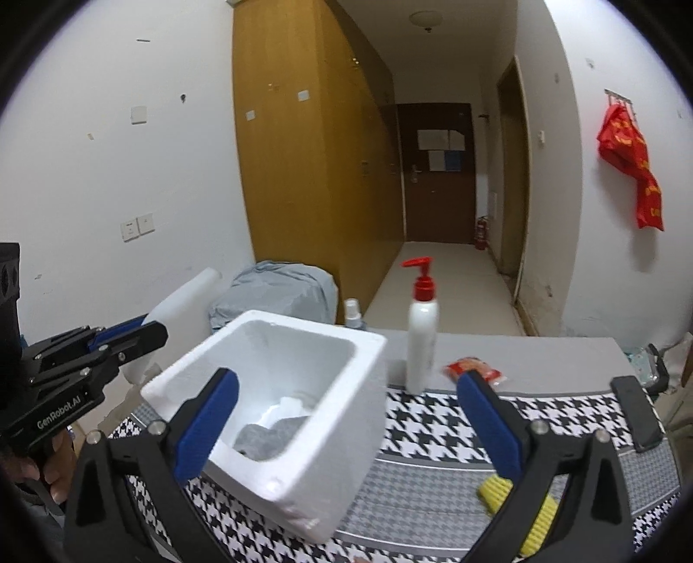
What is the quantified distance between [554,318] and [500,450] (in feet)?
5.005

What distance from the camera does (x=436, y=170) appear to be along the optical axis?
3.195m

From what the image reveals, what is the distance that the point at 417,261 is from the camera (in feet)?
0.986

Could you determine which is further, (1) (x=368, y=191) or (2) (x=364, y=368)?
(1) (x=368, y=191)

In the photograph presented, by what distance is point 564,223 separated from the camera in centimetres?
100.6

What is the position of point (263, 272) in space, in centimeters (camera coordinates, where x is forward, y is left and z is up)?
(154.8, 50.6, 13.4)

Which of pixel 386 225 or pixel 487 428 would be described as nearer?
pixel 487 428

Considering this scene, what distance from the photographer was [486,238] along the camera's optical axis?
10.346ft

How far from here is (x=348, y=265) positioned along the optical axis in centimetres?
166.6

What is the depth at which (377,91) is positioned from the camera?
2.074m

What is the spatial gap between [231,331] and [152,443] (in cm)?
22.8

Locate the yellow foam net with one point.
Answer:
(540,522)

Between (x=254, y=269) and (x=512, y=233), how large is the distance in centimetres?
237.3

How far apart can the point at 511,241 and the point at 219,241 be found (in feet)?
8.419

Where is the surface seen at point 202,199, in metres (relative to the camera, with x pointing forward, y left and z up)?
(1.185, 0.760, 0.499)

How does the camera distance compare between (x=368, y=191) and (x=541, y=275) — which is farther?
(x=368, y=191)

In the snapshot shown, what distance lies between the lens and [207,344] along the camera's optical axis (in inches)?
9.81

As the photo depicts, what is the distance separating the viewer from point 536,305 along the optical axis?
1429 mm
